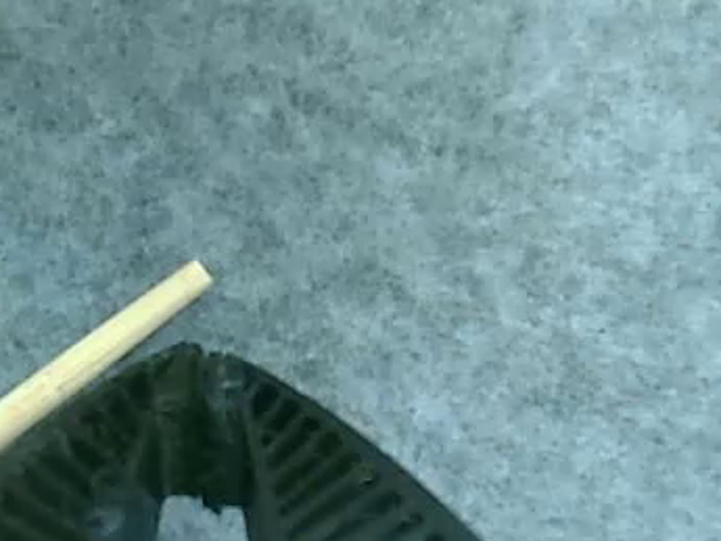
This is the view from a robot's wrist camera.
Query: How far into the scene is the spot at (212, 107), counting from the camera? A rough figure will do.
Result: Estimated at 14 centimeters.
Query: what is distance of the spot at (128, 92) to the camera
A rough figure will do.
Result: Somewhere near 14 centimeters.
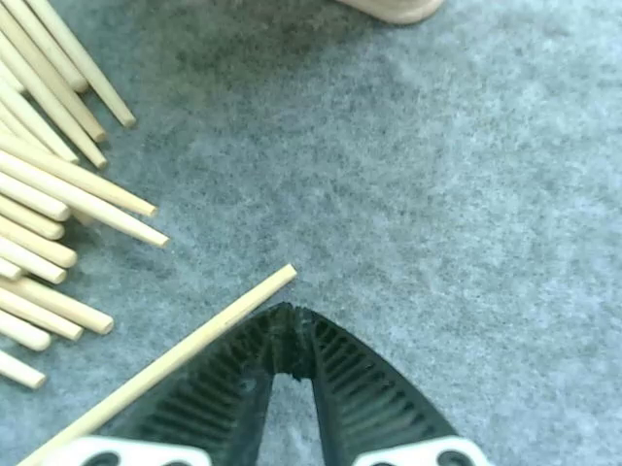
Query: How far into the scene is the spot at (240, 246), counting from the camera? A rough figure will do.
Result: Estimated at 14 centimeters.
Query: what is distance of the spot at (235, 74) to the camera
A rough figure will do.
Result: Somewhere near 15 centimeters.
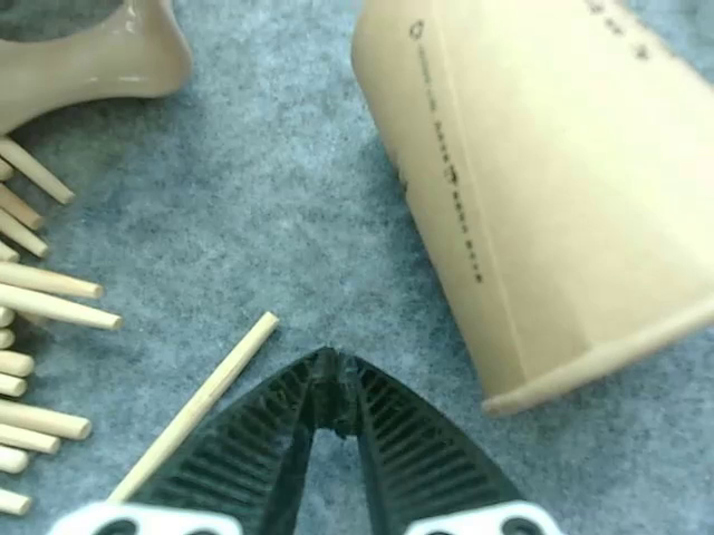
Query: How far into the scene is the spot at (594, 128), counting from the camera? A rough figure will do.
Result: Estimated at 8 centimeters.
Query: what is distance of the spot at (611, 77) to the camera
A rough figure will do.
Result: Somewhere near 9 centimeters.
